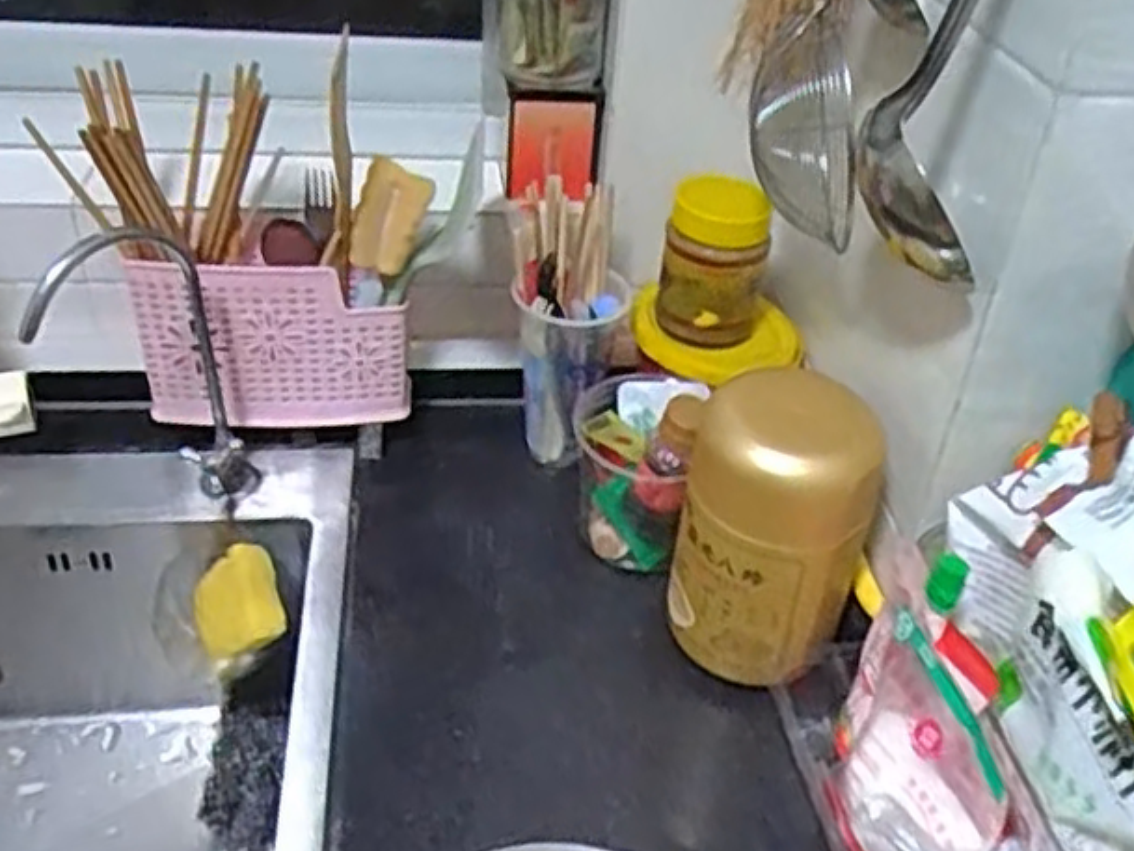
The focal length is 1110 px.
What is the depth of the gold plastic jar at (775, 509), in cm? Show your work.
Edges: (807, 368), (735, 684)
True size ~ 20.1 cm
Size in pixels = sqrt((807 - 735)**2 + (684 - 368)**2) = 324 px
Distance = focal length * true size / size in pixels = 1110 * 20.1 / 324 = 68.9 cm
